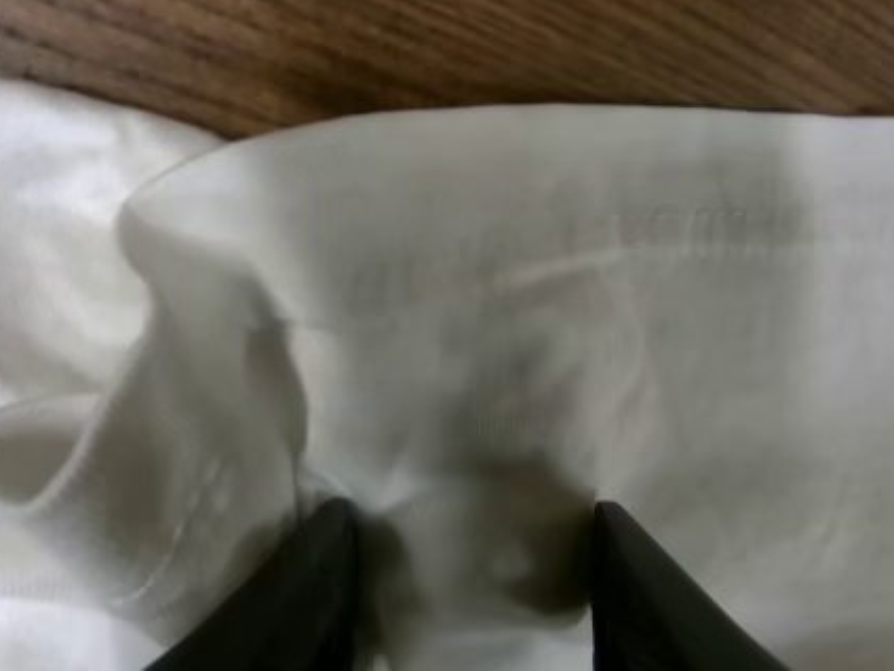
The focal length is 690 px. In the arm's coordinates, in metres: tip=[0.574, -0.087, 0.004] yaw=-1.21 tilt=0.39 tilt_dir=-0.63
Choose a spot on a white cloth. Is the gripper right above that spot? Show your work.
White cloth: pixel (469, 315)
Where the gripper would land: (465, 522)
Error right in the picture ≈ 0.001 m
Error up in the picture ≈ 0.029 m
Picture right, in the arm's axes = (cos(yaw), sin(yaw)) = (cos(-1.21), sin(-1.21)) = (0.353, -0.936)
Picture up, in the arm's axes = (-sin(yaw), cos(yaw)) = (0.936, 0.353)
Move = error right × picture right + error up × picture up = 0.001 × (0.353, -0.936) + 0.029 × (0.936, 0.353) = (0.027, 0.009) m
New position = tip + move = (0.574, -0.087) + (0.027, 0.009) = (0.601, -0.078) m
Length of the move = √(0.027² + 0.009²) = 0.028 m
Lined up (within 0.02 m)? 0.028 ≥ 0.02, so no
